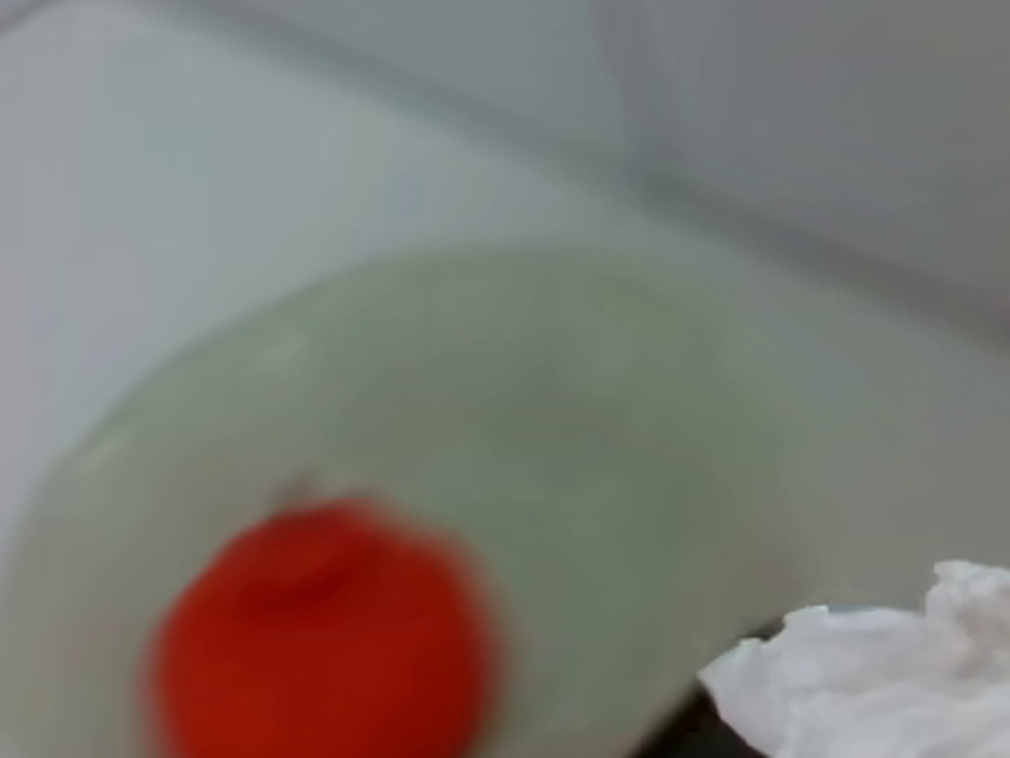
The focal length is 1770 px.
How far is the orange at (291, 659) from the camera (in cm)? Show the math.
True span ≈ 8.5 cm
Edges: (157, 641), (488, 687)
Apparent span = √((488 − 157)² + (687 − 641)²) = 334 px
Distance from the camera = focal length × true span / apparent span = 1770 × 8.5 / 334 = 45.0 cm
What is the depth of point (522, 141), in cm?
69.9
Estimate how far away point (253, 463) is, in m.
0.534
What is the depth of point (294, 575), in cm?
44.4
